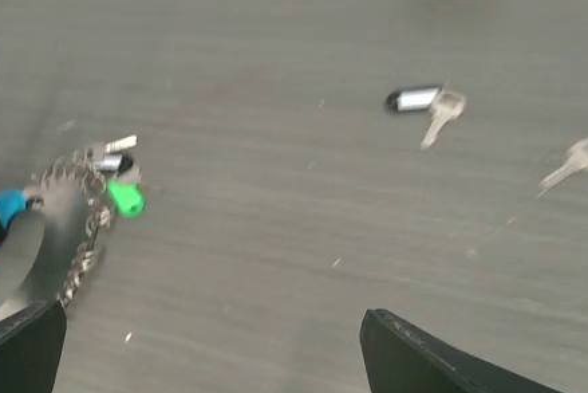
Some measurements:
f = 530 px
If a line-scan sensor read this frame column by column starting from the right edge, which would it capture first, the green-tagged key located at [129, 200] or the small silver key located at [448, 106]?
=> The small silver key.
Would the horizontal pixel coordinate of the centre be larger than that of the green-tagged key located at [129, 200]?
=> Yes.
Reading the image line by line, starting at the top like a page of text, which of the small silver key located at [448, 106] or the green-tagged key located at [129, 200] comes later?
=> The green-tagged key.
